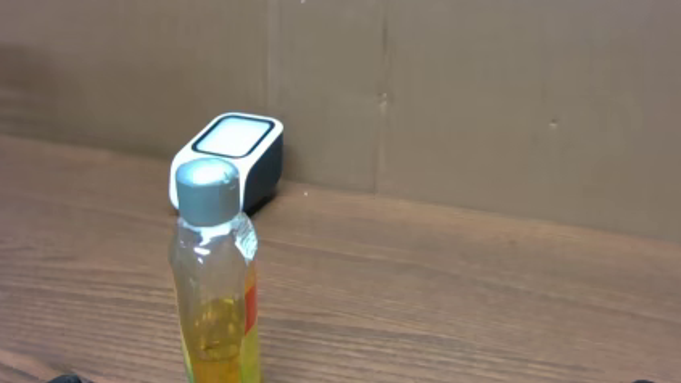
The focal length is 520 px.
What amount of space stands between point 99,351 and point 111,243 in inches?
6.50

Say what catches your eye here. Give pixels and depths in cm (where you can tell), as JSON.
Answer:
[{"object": "scanner", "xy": [232, 152]}, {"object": "cardboard wall", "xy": [585, 71], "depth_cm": 53.5}, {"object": "bottle", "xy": [216, 304], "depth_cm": 27.4}]

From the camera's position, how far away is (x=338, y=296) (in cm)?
44.9

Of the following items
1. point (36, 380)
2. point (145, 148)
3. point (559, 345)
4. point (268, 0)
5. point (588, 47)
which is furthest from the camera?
point (145, 148)

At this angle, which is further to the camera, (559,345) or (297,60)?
(297,60)

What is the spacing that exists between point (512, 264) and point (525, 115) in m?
0.172

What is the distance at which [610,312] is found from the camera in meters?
0.436

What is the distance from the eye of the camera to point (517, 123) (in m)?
0.575

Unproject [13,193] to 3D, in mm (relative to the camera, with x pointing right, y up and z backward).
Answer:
(-376, -4, -620)

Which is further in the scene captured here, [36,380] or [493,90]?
[493,90]

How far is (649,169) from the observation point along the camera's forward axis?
0.546m

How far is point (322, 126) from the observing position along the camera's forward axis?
654mm

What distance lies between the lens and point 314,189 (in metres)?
0.665

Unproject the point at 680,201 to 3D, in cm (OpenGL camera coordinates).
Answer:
(37.0, -1.1, -54.6)

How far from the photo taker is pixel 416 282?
47.4cm

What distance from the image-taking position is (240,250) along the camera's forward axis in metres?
0.273

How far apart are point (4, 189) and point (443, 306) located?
1.742ft

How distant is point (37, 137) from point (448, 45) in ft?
2.047
